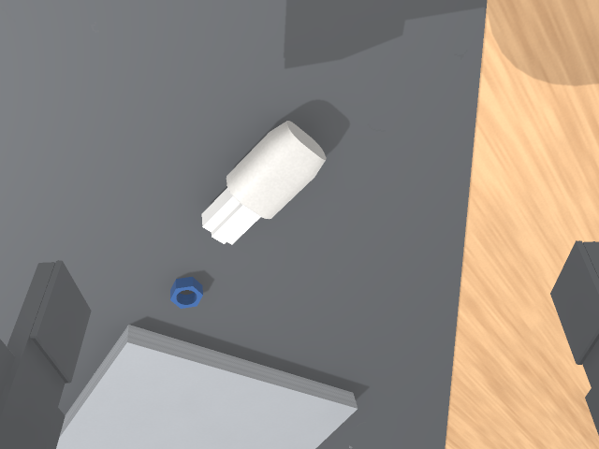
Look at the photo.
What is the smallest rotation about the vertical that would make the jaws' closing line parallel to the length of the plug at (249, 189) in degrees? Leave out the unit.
43
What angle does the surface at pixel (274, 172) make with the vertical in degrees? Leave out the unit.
87
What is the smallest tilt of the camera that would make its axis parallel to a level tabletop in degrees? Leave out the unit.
51
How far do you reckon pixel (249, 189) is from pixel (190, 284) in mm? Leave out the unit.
48
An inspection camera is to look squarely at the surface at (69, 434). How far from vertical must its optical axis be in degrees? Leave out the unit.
1
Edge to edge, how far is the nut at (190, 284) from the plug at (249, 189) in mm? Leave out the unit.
24
